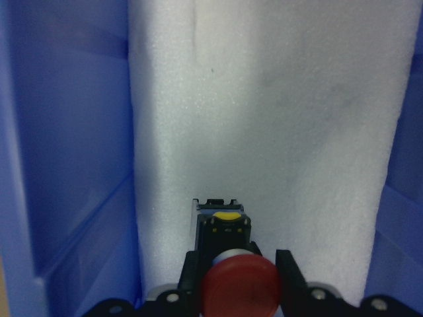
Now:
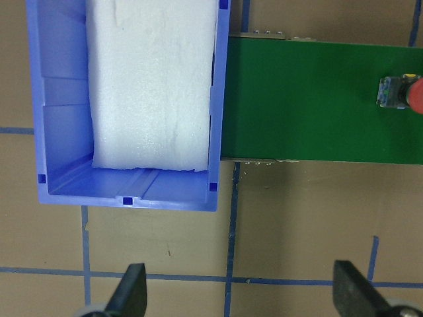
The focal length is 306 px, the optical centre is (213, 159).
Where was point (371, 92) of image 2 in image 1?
out of view
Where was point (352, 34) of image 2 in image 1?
out of view
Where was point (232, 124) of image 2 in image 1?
out of view
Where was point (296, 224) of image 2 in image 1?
out of view
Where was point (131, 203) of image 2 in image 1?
out of view
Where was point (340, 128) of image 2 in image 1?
out of view
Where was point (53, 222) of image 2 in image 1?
out of view
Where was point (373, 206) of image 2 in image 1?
out of view
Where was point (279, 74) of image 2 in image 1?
out of view
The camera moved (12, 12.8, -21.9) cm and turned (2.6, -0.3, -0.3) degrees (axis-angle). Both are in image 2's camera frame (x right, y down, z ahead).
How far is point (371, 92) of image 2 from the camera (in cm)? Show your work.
Same point in image 1: out of view, so can't triangulate
Depth ≈ 38.8 cm
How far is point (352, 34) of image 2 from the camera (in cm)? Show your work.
Same point in image 1: out of view, so can't triangulate
Depth ≈ 44.0 cm
